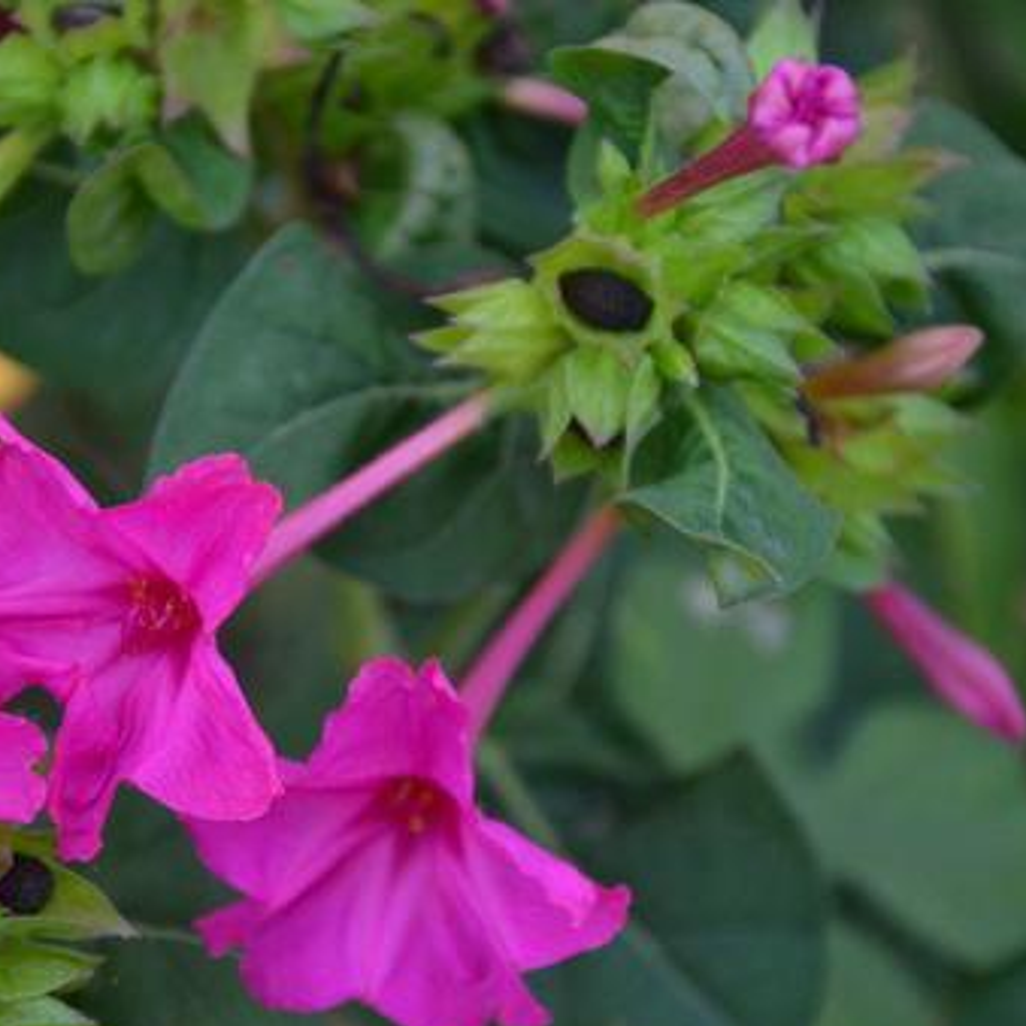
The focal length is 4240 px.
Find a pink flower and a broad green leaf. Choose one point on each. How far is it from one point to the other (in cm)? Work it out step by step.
Pink flower: at (110, 624), depth ≈ 37.0 cm
Broad green leaf: at (349, 407), depth ≈ 40.2 cm
Gap in the image plane ≈ 3.0 cm
Depth gap = 40.2 − 37.0 = 3.2 cm
Total distance = √(gap in the image plane² + depth gap²) = √(3.0² + 3.2²) = 4.4 cm
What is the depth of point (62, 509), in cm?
36.0
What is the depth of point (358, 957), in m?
0.385
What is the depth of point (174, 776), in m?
0.353
